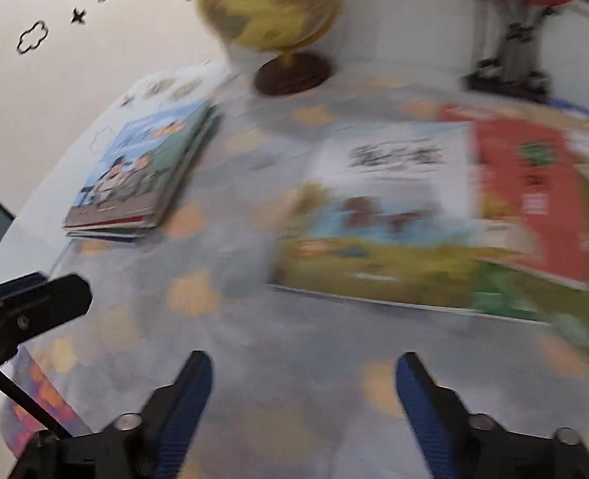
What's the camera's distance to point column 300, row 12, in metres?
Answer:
Estimated at 0.339 metres.
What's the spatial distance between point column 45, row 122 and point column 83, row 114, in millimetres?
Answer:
215 millimetres or so.
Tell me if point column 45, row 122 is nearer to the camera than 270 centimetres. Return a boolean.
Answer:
True
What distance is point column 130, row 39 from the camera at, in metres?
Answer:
Somewhere near 1.337 metres.
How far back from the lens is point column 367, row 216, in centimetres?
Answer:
The depth is 28.0 centimetres.
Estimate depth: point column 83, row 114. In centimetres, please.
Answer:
It's about 126.5 centimetres away.
